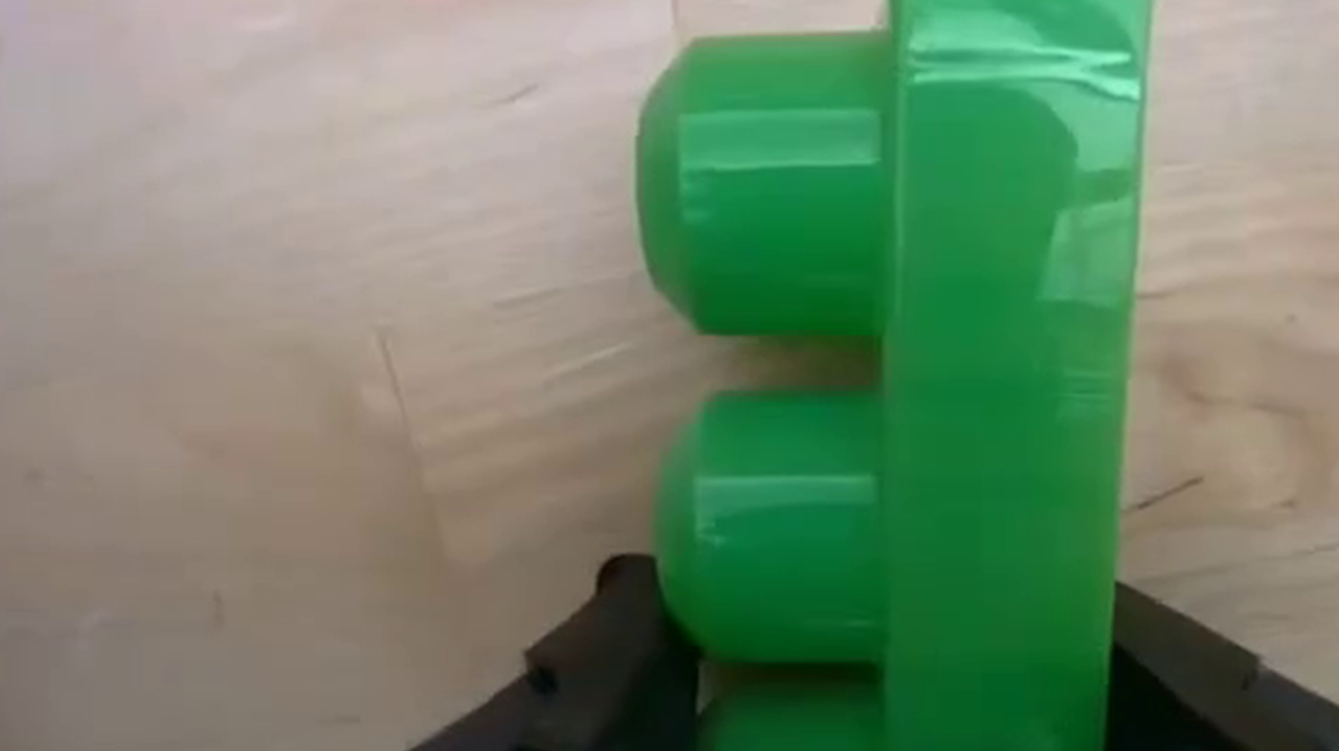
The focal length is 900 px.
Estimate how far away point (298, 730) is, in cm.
11.3
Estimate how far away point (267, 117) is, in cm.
9.4
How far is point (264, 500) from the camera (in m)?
0.106
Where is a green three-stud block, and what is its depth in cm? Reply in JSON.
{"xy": [891, 170], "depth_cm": 6.7}
